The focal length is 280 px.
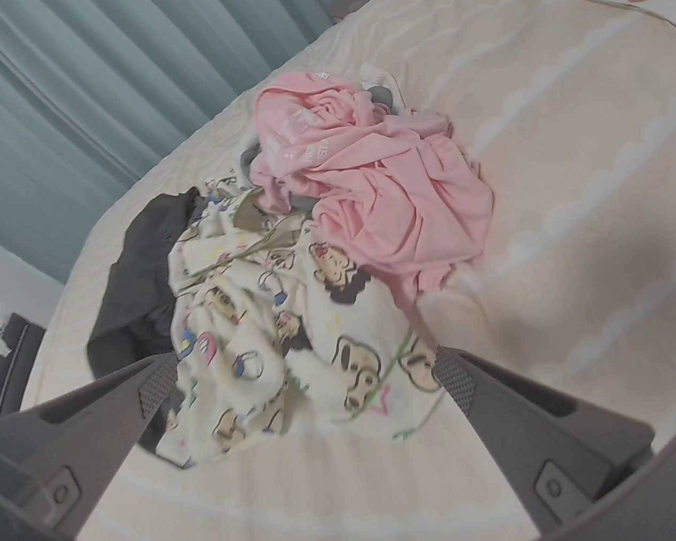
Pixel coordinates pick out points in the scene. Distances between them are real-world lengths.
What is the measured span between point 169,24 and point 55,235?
5.904 ft

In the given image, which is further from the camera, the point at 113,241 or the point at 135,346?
the point at 113,241

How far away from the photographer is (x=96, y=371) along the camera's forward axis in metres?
0.236

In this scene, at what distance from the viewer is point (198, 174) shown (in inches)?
24.23

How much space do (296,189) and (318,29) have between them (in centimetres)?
122.8

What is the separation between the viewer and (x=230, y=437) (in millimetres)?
231

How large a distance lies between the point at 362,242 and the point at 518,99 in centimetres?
15.4

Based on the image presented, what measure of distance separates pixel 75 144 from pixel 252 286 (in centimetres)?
167.5

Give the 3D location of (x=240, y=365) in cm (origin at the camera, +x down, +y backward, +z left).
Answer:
(8.4, -23.0, 8.1)

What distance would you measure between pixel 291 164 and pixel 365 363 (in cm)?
16.1

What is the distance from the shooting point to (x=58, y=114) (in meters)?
0.835

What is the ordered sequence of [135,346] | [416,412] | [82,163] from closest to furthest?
[416,412] < [135,346] < [82,163]

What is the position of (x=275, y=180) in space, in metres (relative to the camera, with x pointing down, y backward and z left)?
(-0.095, -0.279, 0.066)

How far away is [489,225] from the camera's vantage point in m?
0.180

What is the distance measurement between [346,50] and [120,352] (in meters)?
0.561

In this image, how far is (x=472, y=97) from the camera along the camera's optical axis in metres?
0.178

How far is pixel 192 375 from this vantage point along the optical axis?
25.6 cm

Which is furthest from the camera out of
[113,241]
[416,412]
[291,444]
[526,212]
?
[113,241]

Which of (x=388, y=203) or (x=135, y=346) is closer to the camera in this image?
(x=388, y=203)

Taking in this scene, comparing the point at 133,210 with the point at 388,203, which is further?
the point at 133,210

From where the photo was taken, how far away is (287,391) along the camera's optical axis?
0.242 meters

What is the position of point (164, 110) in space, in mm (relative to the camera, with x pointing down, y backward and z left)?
(-758, -1036, 837)

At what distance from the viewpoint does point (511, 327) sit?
17.3 centimetres
